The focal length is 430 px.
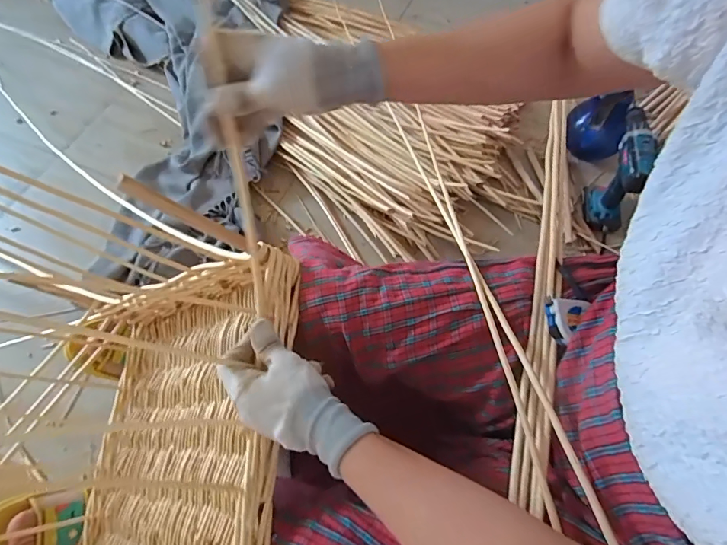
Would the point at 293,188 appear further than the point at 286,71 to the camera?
Yes

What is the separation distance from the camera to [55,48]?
1221 millimetres

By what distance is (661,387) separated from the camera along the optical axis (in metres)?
0.25

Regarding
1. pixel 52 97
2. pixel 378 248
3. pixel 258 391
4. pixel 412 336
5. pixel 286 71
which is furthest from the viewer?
pixel 52 97

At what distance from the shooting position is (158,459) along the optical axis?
0.57 m

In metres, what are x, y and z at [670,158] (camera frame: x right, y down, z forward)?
(0.195, -0.072, 0.274)

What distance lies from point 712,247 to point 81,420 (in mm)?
966

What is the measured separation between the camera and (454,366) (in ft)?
1.61

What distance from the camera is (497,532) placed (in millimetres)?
305

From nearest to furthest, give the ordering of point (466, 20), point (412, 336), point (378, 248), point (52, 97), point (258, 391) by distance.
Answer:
point (258, 391) → point (412, 336) → point (378, 248) → point (52, 97) → point (466, 20)

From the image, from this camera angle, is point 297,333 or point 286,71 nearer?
point 286,71

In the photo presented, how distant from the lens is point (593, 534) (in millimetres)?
370

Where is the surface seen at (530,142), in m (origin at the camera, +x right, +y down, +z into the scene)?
(0.397, -0.310, 1.030)

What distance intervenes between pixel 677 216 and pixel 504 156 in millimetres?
799

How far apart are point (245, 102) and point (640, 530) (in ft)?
1.60

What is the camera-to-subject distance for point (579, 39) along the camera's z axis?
1.292 ft

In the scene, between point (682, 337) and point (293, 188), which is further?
point (293, 188)

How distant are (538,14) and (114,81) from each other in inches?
46.07

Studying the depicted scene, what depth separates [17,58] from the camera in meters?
1.23

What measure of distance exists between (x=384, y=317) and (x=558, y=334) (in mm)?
181

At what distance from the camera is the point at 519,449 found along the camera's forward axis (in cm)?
41.6

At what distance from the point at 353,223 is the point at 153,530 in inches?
25.87

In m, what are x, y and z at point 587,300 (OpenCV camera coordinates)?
(0.239, 0.030, 0.459)
